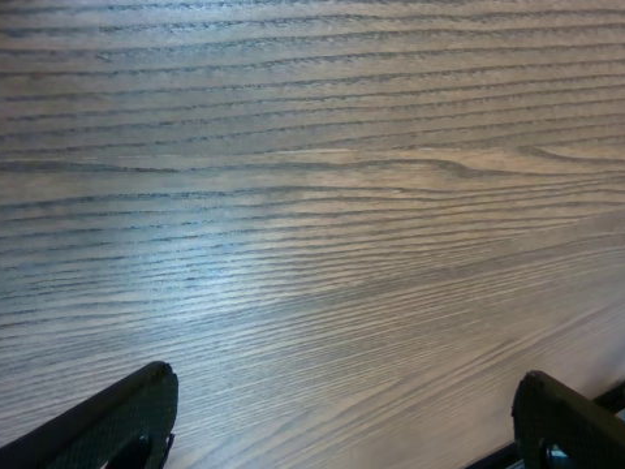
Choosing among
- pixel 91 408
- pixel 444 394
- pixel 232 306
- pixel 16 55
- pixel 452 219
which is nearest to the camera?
pixel 91 408

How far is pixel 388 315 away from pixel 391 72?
136 mm

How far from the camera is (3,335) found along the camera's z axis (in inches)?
5.93

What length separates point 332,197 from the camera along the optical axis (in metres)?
0.179

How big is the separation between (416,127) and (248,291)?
10.1cm

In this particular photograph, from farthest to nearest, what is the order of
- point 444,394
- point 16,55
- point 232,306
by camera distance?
point 444,394 → point 232,306 → point 16,55

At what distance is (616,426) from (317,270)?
0.142 m

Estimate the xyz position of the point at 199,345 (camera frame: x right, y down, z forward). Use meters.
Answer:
(-0.049, 0.049, 0.190)

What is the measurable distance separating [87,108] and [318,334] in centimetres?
14.6

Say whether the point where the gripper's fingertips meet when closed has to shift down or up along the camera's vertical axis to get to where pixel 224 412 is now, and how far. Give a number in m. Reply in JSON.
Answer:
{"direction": "down", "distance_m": 0.058}

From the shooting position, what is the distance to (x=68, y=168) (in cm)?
13.2

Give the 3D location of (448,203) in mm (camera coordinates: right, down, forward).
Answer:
(70, -16, 212)

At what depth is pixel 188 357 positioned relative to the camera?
0.192 m

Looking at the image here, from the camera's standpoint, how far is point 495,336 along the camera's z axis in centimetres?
31.4

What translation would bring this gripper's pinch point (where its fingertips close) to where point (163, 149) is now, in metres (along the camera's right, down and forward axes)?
(-0.055, -0.061, 0.045)

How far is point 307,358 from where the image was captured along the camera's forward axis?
0.747ft

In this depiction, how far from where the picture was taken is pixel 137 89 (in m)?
0.128

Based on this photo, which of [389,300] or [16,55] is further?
[389,300]

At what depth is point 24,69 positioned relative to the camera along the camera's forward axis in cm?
11.5

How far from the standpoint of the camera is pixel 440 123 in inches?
7.16

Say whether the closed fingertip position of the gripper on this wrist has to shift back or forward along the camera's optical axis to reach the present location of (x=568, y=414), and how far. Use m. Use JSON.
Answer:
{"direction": "back", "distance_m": 0.025}

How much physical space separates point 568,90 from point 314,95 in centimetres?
14.4

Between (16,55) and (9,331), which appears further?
(9,331)

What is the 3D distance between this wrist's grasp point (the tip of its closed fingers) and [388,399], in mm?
216

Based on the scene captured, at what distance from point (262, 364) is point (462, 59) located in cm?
16.9

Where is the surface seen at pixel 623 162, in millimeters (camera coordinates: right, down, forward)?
(208, -49, 264)
